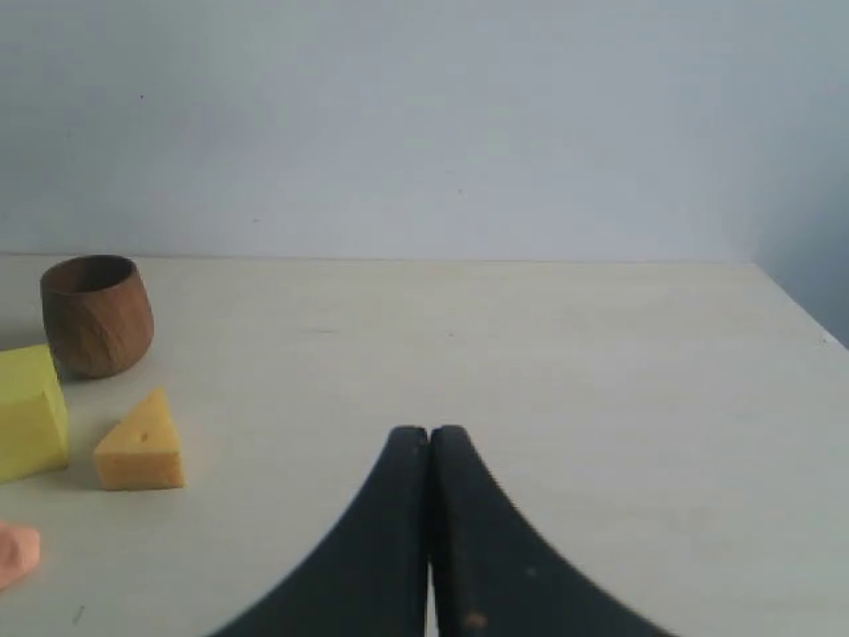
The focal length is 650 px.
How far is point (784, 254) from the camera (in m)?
0.73
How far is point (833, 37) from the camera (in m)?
0.61
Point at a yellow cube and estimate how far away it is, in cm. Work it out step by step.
Location: (33, 412)
Endpoints: (34, 347), (34, 473)
Size in the image = 473 - 347 = 126 px
Actual size ≈ 8.1 cm
Depth = focal length * actual size / size in the image = 650 * 8.1 / 126 = 41.8 cm
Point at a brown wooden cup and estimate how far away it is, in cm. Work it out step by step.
Location: (96, 305)
Endpoints: (82, 256), (112, 374)
Size in the image = sqrt((112 - 82)^2 + (374 - 256)^2) = 122 px
Actual size ≈ 9.7 cm
Depth = focal length * actual size / size in the image = 650 * 9.7 / 122 = 51.7 cm
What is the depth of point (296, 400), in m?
0.50
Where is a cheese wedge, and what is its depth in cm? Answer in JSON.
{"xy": [137, 457], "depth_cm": 39.9}
